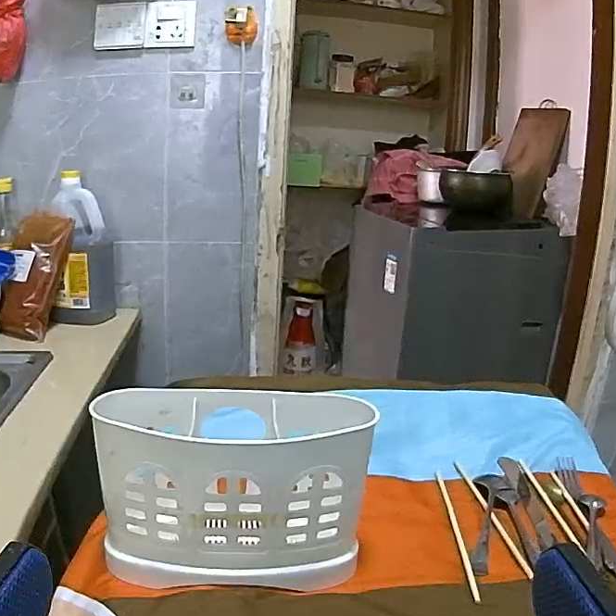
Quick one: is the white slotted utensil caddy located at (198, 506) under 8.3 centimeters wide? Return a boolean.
False
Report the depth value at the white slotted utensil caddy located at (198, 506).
The white slotted utensil caddy located at (198, 506) sits about 35.4 centimeters away.
